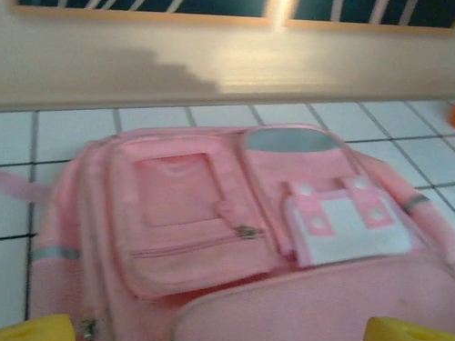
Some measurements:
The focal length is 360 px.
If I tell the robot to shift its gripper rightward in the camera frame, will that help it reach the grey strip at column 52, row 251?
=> No
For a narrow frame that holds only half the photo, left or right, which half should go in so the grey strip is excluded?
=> Right
